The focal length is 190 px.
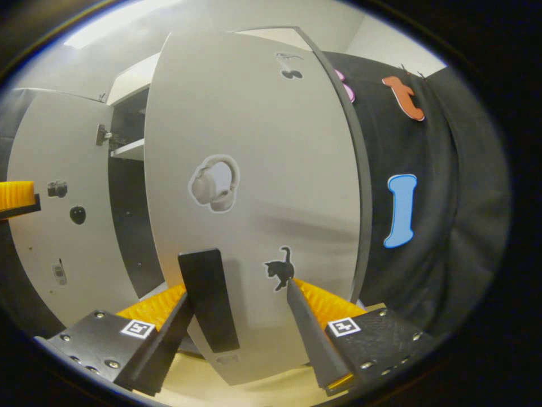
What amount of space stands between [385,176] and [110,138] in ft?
2.709

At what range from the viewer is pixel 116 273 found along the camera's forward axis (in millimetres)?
267

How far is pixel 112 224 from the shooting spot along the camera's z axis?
29.0cm

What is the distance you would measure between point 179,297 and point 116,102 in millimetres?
497

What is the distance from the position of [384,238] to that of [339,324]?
0.660 m

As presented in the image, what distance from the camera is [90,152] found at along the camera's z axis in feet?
0.737

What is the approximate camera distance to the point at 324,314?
9.1 cm

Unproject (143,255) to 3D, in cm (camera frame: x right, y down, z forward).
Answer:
(-33.6, 16.1, 38.4)

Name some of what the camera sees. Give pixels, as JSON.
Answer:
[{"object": "handle", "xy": [207, 299]}]

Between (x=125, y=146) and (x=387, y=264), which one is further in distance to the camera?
(x=387, y=264)

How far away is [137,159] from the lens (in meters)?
0.389

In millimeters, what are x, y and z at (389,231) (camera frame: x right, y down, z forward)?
(458, 114, 583)

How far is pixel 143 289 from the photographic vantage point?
0.341m

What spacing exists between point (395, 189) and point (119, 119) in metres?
0.886

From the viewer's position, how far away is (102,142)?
0.837 feet

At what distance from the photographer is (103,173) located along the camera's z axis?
0.880ft

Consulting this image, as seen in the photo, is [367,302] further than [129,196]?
Yes

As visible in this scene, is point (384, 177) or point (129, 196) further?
point (384, 177)
